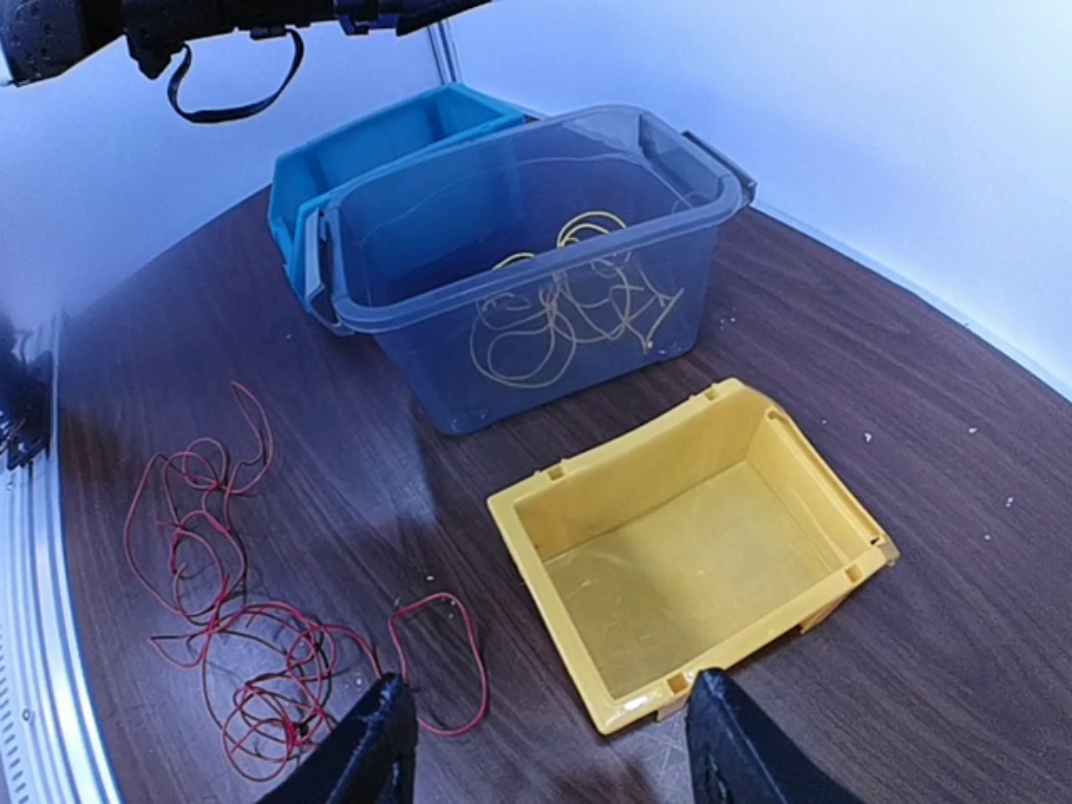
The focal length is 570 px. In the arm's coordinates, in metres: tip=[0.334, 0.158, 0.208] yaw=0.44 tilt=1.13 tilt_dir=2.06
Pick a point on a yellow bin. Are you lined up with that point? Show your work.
Yellow bin: at (672, 548)
Spot straight below the gripper: (601, 767)
Offset right in the picture ≈ 0.046 m
Offset up in the picture ≈ 0.119 m
Picture right, in the arm's axes = (cos(yaw), sin(yaw)) = (cos(0.44), sin(0.44)) = (0.905, 0.426)
Picture up, in the arm's axes = (-sin(yaw), cos(yaw)) = (-0.426, 0.905)
Move = offset right × picture right + offset up × picture up = 0.046 × (0.905, 0.426) + 0.119 × (-0.426, 0.905) = (-0.009, 0.127) m
Target = tip + move = (0.334, 0.158) + (-0.009, 0.127) = (0.325, 0.285) m
Length of the move = √((-0.009)² + 0.127²) = 0.127 m
Lined up (within 0.02 m)? 0.127 ≥ 0.02, so no
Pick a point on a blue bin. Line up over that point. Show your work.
Blue bin: at (612, 201)
Spot straight below the gripper: (601, 767)
Offset right in the picture ≈ 0.039 m
Offset up in the picture ≈ 0.381 m
Picture right, in the arm's axes = (cos(yaw), sin(yaw)) = (cos(0.44), sin(0.44)) = (0.905, 0.426)
Picture up, in the arm's axes = (-sin(yaw), cos(yaw)) = (-0.426, 0.905)
Move = offset right × picture right + offset up × picture up = 0.039 × (0.905, 0.426) + 0.381 × (-0.426, 0.905) = (-0.127, 0.361) m
Target = tip + move = (0.334, 0.158) + (-0.127, 0.361) = (0.207, 0.519) m
Length of the move = √((-0.127)² + 0.361²) = 0.383 m
Lined up already (within 0.02 m)? 0.383 ≥ 0.02, so no
